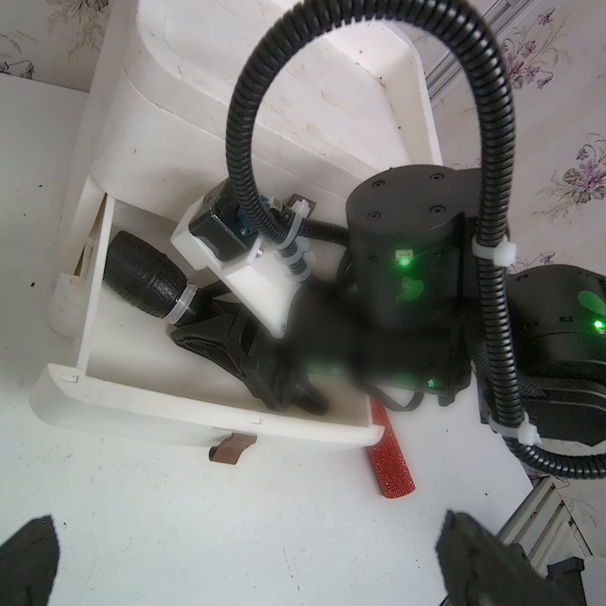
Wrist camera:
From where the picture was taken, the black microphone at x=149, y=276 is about 29.0 cm away.
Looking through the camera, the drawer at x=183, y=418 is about 22.8 cm away.
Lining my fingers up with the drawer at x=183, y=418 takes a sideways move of 4.0 cm to the left.
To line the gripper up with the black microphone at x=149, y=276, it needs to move 7.5 cm to the left.
